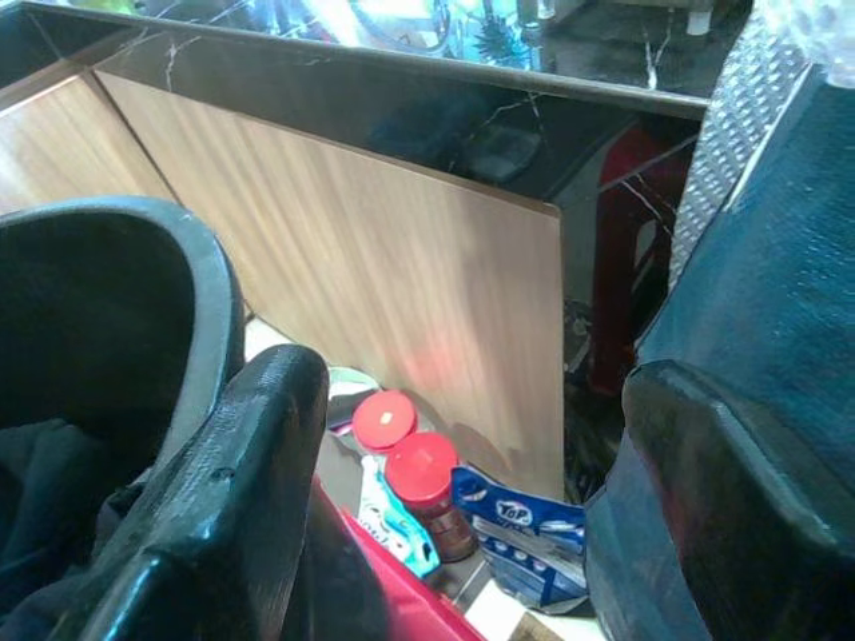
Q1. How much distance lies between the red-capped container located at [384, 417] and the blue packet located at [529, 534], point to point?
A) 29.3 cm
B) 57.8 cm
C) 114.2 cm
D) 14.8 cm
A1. A

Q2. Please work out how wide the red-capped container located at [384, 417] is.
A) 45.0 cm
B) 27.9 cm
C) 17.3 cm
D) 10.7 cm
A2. D

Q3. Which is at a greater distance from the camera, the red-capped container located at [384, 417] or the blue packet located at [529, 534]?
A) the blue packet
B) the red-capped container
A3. B

